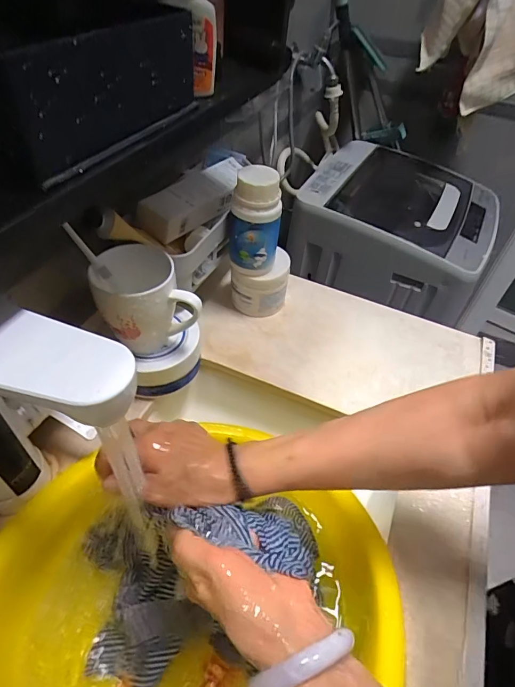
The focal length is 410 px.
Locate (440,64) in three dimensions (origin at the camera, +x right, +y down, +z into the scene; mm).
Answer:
(478, -728, 1061)

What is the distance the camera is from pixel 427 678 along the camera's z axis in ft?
1.08

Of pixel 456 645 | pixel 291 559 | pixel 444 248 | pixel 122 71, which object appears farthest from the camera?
pixel 444 248

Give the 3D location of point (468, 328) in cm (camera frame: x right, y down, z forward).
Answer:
(91.8, -6.6, 177.2)

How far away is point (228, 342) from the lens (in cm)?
56.7

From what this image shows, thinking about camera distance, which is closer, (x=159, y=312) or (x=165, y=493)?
(x=165, y=493)

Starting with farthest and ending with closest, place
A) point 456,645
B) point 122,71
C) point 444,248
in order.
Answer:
1. point 444,248
2. point 456,645
3. point 122,71

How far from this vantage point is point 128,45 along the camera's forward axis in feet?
0.80

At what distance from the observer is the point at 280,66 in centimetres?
42.7

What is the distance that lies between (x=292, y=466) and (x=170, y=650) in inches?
8.45

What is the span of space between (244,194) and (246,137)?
0.31 metres

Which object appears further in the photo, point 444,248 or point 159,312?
point 444,248

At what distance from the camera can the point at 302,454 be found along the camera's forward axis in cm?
31.1

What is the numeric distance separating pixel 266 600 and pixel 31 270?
358mm

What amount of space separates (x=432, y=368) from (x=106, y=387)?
0.46 metres

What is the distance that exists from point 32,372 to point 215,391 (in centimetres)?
36.6

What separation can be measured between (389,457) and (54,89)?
0.30 metres

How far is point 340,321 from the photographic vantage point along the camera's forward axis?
61.2 cm

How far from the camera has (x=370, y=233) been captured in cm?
83.5

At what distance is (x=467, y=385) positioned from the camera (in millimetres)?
297

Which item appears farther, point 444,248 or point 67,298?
point 444,248

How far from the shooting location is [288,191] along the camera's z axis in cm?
95.6

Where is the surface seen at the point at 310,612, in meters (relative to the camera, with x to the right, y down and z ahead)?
(0.034, 0.172, 0.260)
